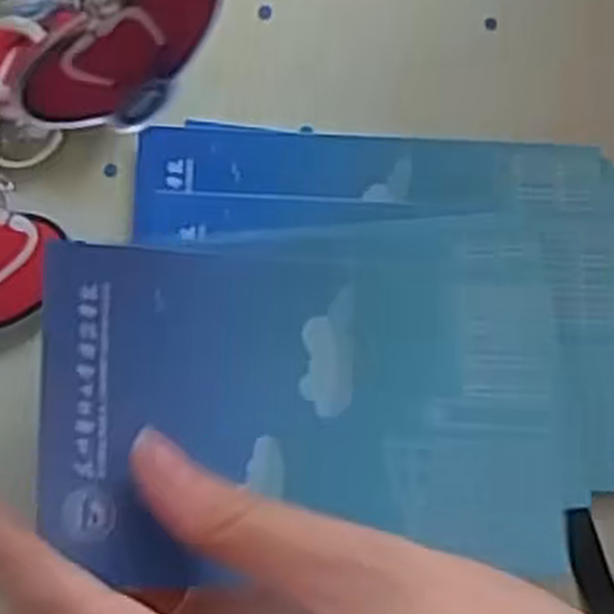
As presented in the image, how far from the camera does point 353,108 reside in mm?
318

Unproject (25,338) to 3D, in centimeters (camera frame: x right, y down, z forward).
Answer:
(-7.6, 0.8, 27.8)

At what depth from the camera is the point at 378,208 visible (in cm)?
29.6

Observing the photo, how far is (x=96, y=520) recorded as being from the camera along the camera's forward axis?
23.0 centimetres

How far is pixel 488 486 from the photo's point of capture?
0.268 meters

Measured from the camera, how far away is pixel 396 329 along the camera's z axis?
0.270 metres

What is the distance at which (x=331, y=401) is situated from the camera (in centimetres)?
25.9

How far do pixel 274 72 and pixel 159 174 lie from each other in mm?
52

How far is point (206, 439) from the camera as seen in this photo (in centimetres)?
24.8

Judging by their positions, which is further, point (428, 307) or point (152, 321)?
point (428, 307)

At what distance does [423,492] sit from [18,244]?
128 millimetres

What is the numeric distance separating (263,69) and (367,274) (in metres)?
0.081

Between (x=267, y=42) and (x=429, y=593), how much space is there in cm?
17.6

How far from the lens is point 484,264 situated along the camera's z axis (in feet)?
0.953

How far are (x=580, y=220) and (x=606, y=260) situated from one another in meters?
0.014

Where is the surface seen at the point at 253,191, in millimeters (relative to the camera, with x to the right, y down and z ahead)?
(-15, -33, 294)

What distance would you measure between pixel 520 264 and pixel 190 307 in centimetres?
9.8

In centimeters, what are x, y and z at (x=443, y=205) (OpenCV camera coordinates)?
(3.8, -2.9, 29.7)

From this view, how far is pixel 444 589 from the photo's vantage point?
0.208m
